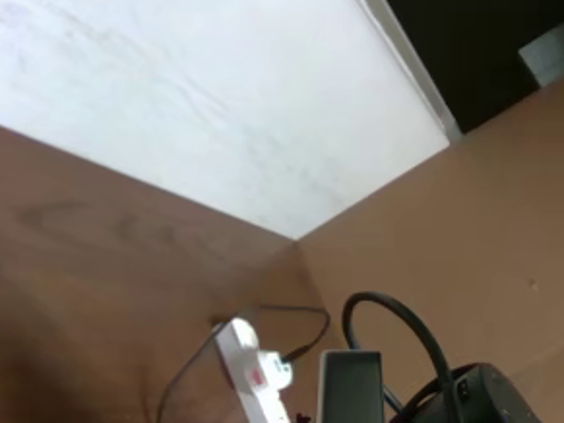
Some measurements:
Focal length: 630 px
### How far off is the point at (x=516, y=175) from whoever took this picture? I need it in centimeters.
Roughly 108.4 centimeters

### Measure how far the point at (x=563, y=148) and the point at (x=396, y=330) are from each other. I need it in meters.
Roughly 0.439 meters

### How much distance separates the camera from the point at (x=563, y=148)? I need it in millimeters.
Roughly 1054 millimeters

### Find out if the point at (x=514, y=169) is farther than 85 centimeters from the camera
Yes

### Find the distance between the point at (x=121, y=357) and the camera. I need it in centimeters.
Roughly 62.5 centimeters

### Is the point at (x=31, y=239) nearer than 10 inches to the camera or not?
No

